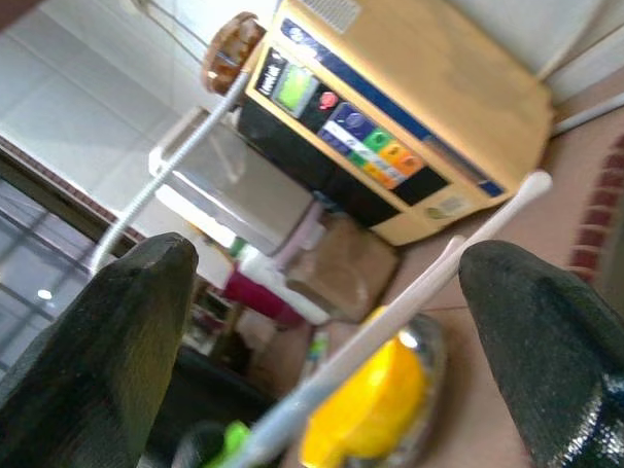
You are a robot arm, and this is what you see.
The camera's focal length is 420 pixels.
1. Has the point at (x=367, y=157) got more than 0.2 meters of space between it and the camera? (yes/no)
yes
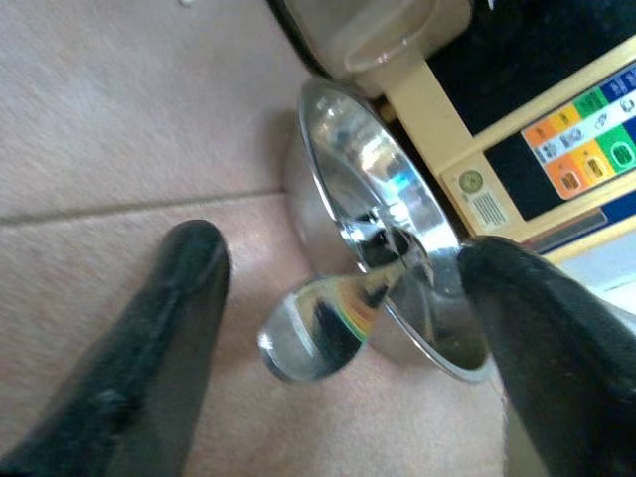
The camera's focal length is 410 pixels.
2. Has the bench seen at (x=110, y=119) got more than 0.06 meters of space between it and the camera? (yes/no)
yes
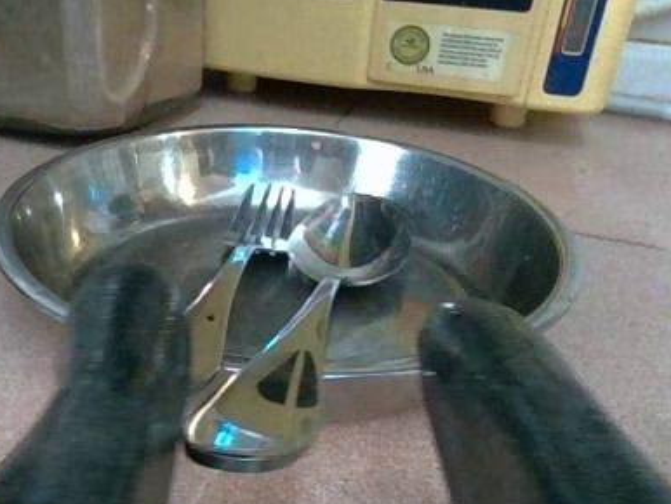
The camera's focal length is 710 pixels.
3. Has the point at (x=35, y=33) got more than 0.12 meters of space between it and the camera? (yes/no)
yes
